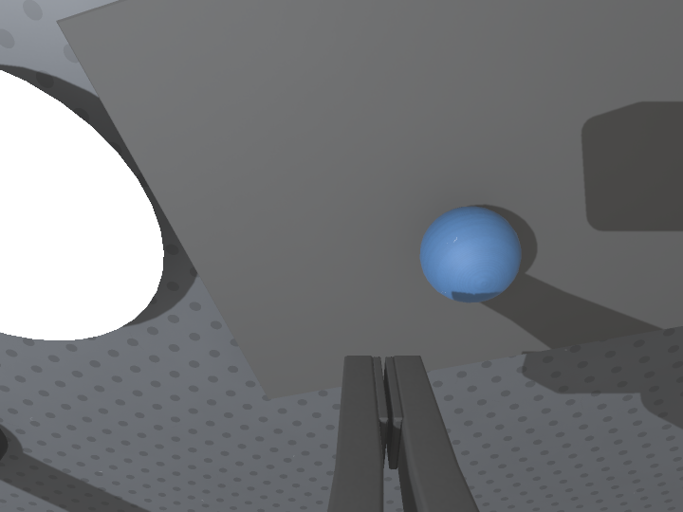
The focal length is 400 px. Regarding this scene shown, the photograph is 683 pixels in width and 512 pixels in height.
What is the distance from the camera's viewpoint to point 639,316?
8.41 inches

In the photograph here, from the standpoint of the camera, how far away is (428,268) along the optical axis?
0.528 ft

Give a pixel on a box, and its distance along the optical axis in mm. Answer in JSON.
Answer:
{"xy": [392, 140], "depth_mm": 160}

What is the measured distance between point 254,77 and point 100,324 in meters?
0.159

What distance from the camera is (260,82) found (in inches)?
5.82

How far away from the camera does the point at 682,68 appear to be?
147 mm

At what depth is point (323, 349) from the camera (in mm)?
225

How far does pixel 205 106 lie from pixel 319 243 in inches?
2.90

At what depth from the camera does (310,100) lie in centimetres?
15.2

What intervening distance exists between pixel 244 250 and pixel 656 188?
0.184m

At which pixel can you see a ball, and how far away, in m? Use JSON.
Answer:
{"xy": [470, 254], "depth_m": 0.148}

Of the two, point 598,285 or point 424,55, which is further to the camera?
point 598,285

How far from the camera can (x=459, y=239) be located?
5.90 inches

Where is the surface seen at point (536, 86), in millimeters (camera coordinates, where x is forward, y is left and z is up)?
(150, -73, 63)

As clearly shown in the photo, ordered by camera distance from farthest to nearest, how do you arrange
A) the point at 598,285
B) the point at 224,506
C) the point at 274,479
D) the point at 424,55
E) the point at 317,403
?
the point at 224,506, the point at 274,479, the point at 317,403, the point at 598,285, the point at 424,55

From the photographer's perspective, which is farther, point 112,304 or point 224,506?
point 224,506

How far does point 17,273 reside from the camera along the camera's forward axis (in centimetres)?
21.5

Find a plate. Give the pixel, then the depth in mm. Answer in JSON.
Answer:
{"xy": [68, 224], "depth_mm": 200}

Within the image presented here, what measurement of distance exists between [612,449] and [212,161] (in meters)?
0.367

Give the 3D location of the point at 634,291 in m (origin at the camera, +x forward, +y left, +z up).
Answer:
(0.204, -0.148, -0.018)
